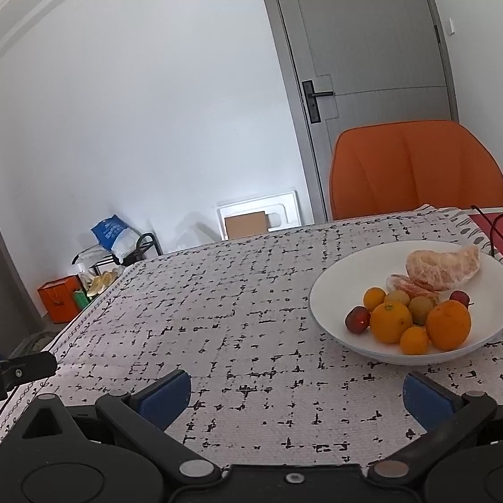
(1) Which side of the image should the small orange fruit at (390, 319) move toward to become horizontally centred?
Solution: left
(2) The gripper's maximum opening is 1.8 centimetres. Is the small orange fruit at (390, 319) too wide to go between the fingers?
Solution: yes
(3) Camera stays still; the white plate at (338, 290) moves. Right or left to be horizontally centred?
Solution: left
